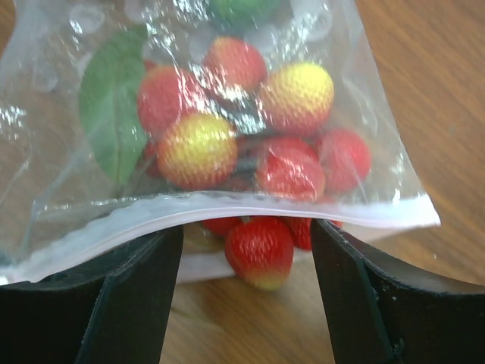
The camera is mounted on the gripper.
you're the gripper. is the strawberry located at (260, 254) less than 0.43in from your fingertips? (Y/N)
N.
